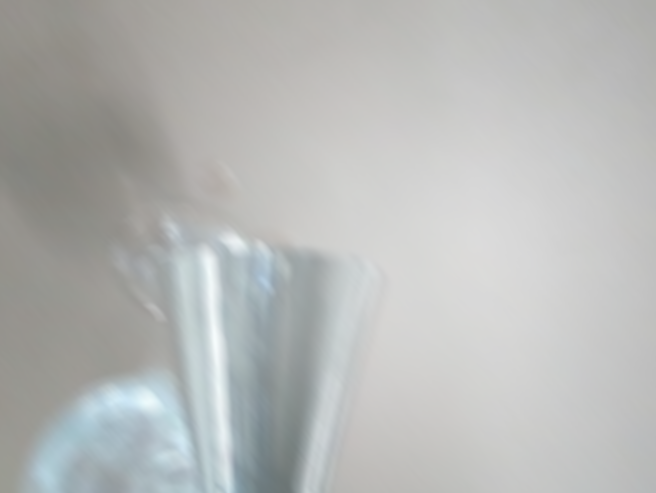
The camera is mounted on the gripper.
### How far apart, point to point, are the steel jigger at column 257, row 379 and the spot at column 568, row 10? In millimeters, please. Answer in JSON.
{"answer_mm": 268}

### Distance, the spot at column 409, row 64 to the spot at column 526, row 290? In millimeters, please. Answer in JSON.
{"answer_mm": 134}

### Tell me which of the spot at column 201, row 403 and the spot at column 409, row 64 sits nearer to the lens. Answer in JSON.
{"answer": "spot at column 201, row 403"}

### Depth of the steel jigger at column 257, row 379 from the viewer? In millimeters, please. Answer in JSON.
{"answer_mm": 151}

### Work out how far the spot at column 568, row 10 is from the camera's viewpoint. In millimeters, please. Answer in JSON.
{"answer_mm": 366}

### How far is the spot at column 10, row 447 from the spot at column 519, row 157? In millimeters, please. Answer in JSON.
{"answer_mm": 327}

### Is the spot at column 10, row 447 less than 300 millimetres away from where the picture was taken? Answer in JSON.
{"answer": false}

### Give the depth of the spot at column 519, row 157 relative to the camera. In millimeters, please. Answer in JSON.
{"answer_mm": 404}

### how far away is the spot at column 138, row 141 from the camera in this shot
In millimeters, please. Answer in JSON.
{"answer_mm": 401}

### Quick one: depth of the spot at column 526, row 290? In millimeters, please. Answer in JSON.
{"answer_mm": 446}

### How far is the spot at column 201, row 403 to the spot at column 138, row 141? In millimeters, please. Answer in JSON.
{"answer_mm": 265}

